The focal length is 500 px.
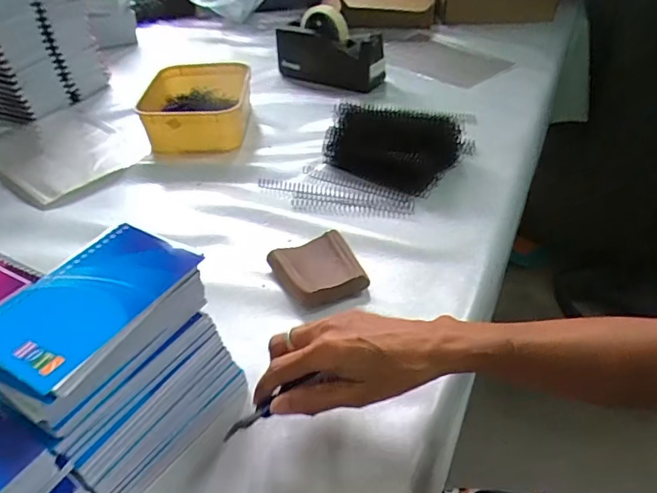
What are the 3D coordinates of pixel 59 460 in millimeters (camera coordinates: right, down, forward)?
(-162, 129, 301)

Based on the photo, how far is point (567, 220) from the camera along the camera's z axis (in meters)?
1.712

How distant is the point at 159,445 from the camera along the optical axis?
0.362 meters

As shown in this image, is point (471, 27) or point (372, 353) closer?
point (372, 353)

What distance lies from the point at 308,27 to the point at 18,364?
856mm

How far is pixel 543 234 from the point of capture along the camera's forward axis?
1.742 m

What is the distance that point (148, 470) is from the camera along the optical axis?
35.8cm

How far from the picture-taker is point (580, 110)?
1532mm

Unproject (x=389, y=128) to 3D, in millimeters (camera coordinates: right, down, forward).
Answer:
(83, -162, 684)

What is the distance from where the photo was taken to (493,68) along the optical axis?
105.3 centimetres

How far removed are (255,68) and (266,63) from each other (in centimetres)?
2.9

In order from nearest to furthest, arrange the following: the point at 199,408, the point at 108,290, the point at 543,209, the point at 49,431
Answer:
1. the point at 49,431
2. the point at 108,290
3. the point at 199,408
4. the point at 543,209

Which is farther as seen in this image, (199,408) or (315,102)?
(315,102)

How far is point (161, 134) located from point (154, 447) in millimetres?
516

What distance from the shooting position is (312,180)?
27.18 inches

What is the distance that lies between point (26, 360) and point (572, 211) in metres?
1.732

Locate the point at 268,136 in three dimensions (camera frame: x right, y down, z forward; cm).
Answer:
(-9.6, -17.6, 80.2)

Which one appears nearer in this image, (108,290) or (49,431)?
(49,431)

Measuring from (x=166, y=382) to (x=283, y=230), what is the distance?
27.3 centimetres

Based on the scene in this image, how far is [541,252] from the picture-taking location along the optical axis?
1.802 meters

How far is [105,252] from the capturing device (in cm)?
35.5

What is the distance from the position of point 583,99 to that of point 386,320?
142.8 cm

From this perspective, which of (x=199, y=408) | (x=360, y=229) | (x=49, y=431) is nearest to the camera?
(x=49, y=431)
